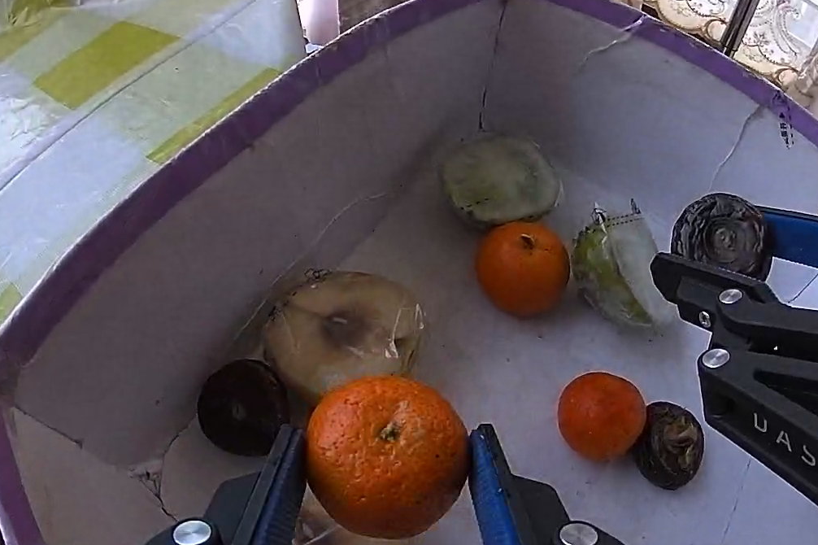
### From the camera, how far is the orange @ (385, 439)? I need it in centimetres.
10.9 centimetres

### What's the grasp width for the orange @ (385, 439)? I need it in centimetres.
3.7 centimetres

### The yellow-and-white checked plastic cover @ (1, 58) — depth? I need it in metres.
0.186 metres

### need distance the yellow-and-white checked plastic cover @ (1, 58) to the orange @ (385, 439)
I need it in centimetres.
28.4 centimetres

